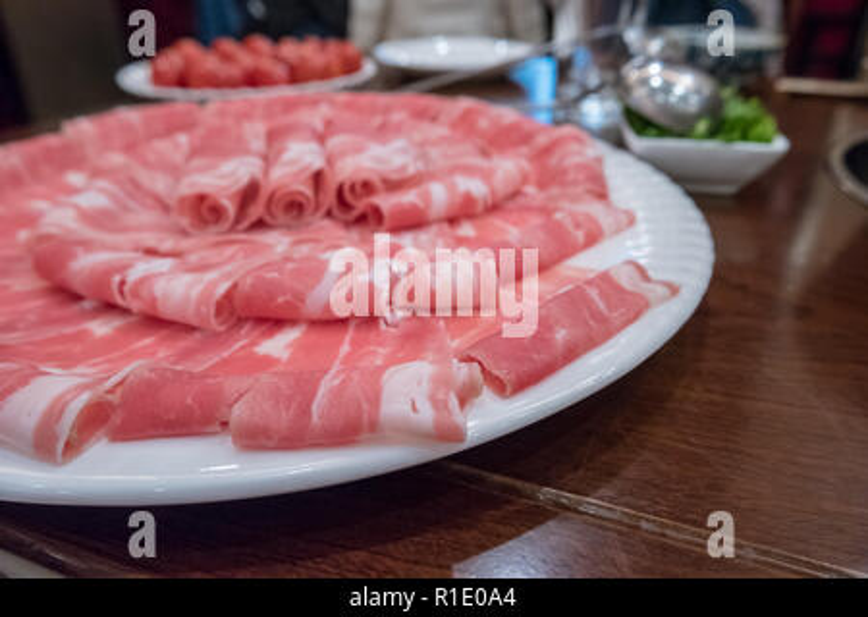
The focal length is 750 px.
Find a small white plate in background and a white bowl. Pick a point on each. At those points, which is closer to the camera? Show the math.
Small white plate in background: pixel (448, 53), depth: about 81.3 cm
White bowl: pixel (706, 159), depth: about 46.3 cm
Compare the depths: 46.3 < 81.3
Closer: white bowl
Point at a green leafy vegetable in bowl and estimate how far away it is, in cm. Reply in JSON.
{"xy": [724, 128], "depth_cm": 48.9}
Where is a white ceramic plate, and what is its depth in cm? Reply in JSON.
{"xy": [147, 89], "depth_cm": 67.4}
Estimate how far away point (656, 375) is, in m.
0.335
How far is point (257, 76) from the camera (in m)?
0.684
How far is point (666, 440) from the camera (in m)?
0.307
